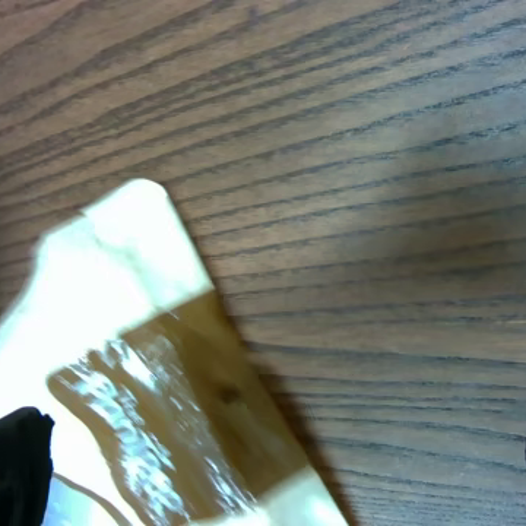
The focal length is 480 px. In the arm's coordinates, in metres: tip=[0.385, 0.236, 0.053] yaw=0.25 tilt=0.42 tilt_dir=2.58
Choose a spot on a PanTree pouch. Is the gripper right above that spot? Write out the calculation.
PanTree pouch: pixel (116, 351)
Going straight down, the gripper lands at: (356, 347)
Offset right in the picture ≈ -0.082 m
Offset up in the picture ≈ -0.006 m
Picture right, in the arm's axes = (cos(yaw), sin(yaw)) = (cos(0.25), sin(0.25)) = (0.969, 0.247)
Picture up, in the arm's axes = (-sin(yaw), cos(yaw)) = (-0.247, 0.969)
Move = offset right · picture right + offset up · picture up = -0.082 · (0.969, 0.247) + (-0.006) · (-0.247, 0.969) = (-0.078, -0.026) m
New position = tip + move = (0.385, 0.236) + (-0.078, -0.026) = (0.307, 0.210) m
Distance to move = √((-0.078)² + (-0.026)²) = 0.082 m
Lined up (within 0.02 m)? 0.082 ≥ 0.02, so no
